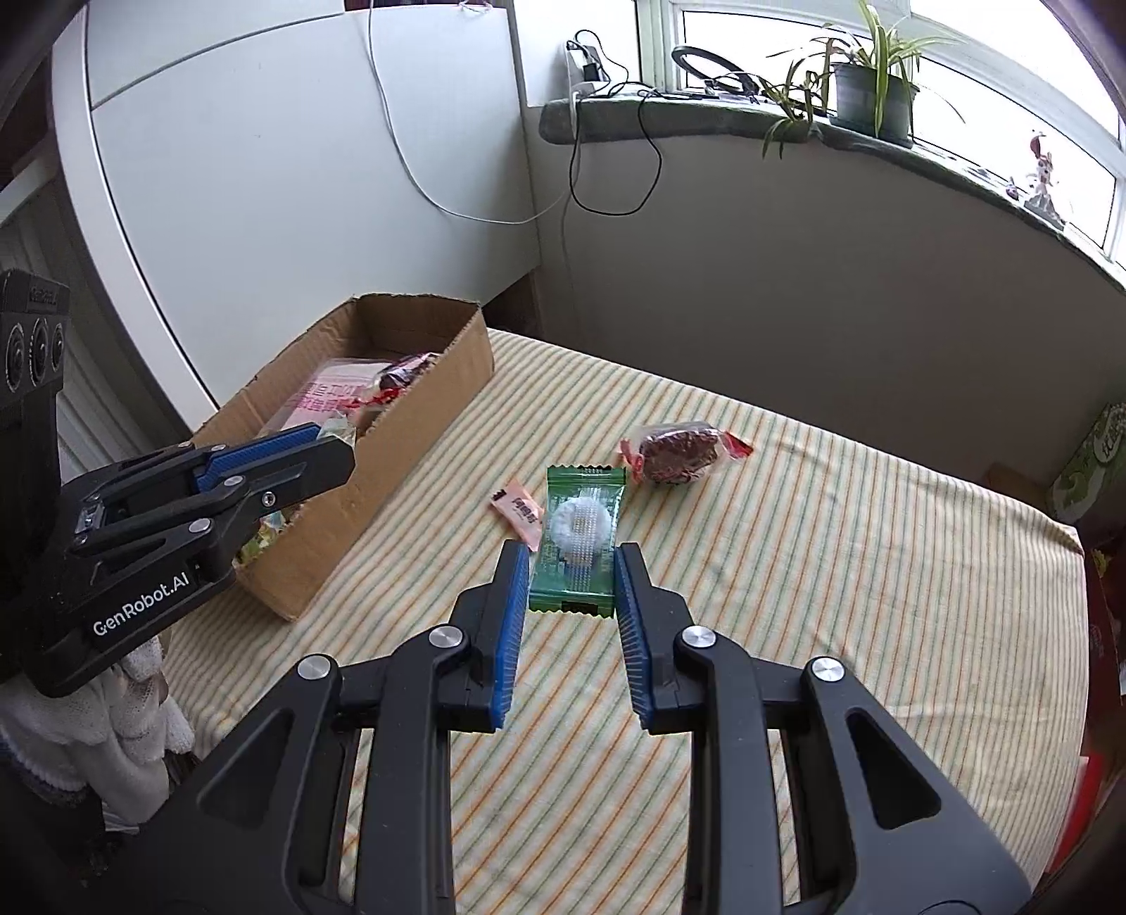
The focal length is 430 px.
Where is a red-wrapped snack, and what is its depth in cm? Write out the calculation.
Location: (678, 452)
Endpoints: (683, 422), (689, 481)
Span in pixels = √((689 − 683)² + (481 − 422)²) = 59 px
Physical span ≈ 3.5 cm
Depth = focal length × physical span / span in pixels = 430 × 3.5 / 59 = 25.5 cm
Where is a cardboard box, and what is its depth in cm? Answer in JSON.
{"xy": [373, 325], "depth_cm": 39.0}
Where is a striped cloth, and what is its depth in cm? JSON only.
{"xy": [792, 585], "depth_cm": 21.0}
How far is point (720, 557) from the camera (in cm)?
22.8
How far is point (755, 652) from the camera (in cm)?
18.8
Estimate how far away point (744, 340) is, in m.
0.661
